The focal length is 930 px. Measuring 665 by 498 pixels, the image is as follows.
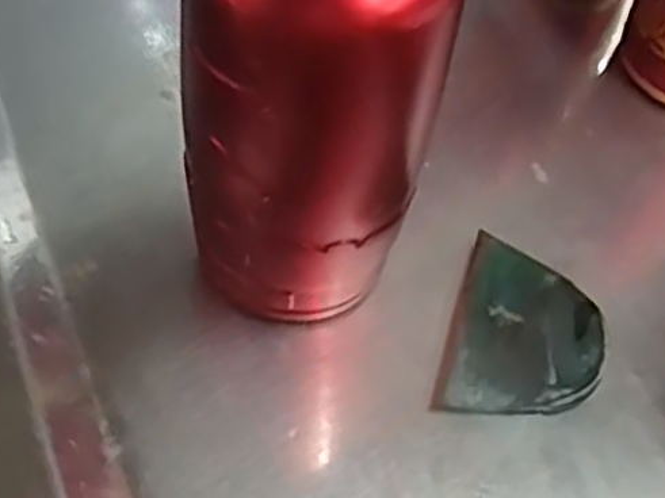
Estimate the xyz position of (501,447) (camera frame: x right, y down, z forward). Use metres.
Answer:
(0.063, 0.073, 0.345)

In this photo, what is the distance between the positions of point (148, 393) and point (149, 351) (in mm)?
20

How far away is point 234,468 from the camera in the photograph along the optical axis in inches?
12.84

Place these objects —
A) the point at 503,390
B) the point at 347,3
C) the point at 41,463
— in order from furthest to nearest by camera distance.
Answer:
the point at 503,390, the point at 41,463, the point at 347,3

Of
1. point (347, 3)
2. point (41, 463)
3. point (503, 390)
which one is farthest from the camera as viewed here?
point (503, 390)

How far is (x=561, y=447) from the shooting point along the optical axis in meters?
0.35

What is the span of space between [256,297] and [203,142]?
7.4 cm

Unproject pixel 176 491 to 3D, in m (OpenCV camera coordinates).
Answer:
(-0.053, 0.083, 0.319)

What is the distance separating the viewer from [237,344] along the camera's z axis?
14.32 inches

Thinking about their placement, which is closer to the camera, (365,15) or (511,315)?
(365,15)

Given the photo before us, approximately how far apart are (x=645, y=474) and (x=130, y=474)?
0.614 feet

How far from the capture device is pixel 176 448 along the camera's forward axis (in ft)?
1.08

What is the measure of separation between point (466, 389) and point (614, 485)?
0.208 ft

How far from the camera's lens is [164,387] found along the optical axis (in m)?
0.34

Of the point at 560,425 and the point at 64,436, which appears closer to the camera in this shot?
the point at 64,436

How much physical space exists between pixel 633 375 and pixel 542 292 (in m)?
0.05

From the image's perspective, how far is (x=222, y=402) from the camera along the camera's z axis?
34.2cm

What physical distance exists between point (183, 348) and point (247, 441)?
0.05m

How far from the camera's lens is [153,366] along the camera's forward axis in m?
0.35

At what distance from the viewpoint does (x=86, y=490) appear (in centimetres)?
31.2

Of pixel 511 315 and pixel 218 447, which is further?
pixel 511 315

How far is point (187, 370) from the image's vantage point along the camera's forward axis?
0.35m

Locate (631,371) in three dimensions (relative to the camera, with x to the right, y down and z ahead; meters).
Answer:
(0.118, 0.048, 0.369)
